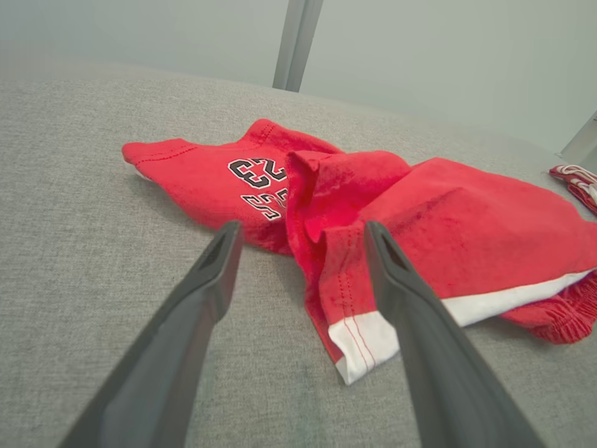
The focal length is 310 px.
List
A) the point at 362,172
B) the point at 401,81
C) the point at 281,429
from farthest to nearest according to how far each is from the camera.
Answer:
1. the point at 401,81
2. the point at 362,172
3. the point at 281,429

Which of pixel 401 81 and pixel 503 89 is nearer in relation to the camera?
pixel 401 81

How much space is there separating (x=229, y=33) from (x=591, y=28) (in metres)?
0.94

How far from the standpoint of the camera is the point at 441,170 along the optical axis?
0.741 feet

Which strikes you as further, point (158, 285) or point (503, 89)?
point (503, 89)

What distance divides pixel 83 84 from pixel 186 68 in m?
0.41

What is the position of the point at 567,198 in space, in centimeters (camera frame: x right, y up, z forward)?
(34.4, 3.3, 38.1)

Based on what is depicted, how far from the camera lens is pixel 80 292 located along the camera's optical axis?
0.14m

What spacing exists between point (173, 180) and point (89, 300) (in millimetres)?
76

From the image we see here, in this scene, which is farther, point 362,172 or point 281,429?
point 362,172

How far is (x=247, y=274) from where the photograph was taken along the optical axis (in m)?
0.18

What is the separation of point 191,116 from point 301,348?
22.8 centimetres

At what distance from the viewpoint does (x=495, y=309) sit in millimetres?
183

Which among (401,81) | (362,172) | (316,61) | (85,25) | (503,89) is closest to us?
(362,172)

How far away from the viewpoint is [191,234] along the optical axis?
0.603 ft

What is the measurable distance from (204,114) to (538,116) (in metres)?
1.08

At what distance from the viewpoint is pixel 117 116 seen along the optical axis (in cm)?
24.8

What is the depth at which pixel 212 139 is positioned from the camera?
0.846 feet

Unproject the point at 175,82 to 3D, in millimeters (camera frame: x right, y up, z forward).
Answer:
(-139, 160, 332)

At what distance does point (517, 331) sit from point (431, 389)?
0.19 m

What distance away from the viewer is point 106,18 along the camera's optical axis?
1.790 ft

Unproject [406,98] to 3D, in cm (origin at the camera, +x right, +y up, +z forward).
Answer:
(28.9, 33.7, 80.3)

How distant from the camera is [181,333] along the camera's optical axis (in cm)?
6.6
